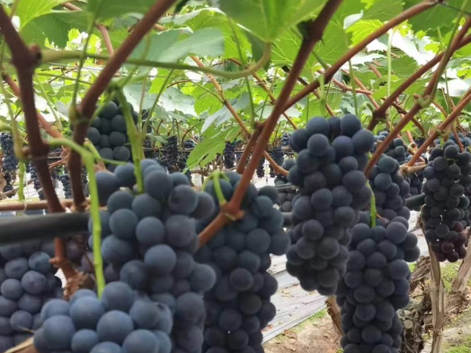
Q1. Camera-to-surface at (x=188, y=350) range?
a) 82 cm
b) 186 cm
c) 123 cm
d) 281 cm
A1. a

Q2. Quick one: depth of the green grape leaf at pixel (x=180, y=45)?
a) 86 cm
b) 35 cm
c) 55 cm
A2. a

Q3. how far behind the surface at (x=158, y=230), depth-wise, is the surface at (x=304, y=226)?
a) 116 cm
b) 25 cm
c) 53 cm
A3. b

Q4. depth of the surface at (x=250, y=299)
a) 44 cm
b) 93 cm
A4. b

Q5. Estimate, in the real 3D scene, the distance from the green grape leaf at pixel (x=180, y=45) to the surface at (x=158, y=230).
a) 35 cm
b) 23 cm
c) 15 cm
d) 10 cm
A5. b

